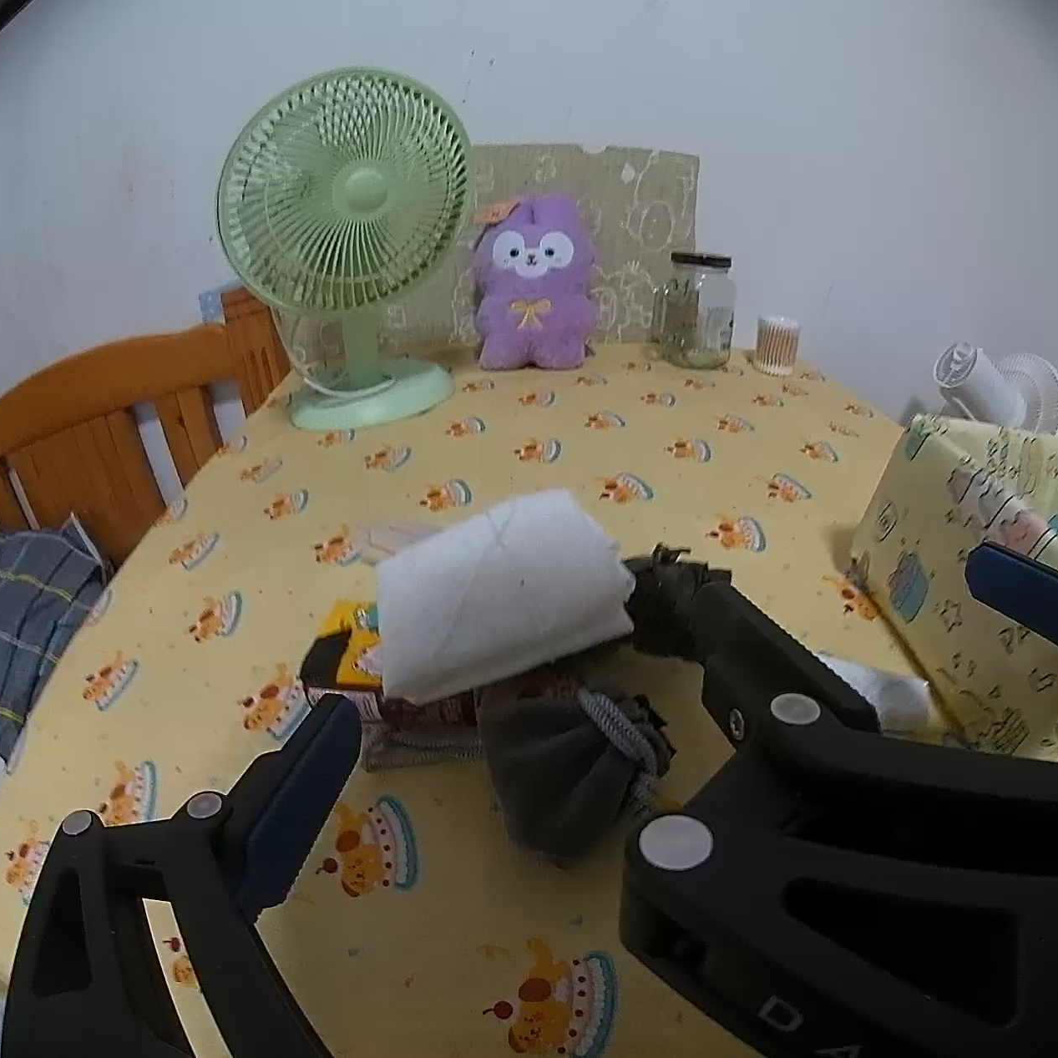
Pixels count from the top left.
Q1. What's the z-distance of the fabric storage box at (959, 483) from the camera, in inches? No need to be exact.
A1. about 7 inches

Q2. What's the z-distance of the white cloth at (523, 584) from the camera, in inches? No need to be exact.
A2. about 7 inches

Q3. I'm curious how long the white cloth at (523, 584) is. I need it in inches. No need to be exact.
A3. about 4 inches

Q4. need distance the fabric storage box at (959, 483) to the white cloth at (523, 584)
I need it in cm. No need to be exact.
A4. about 19 centimeters

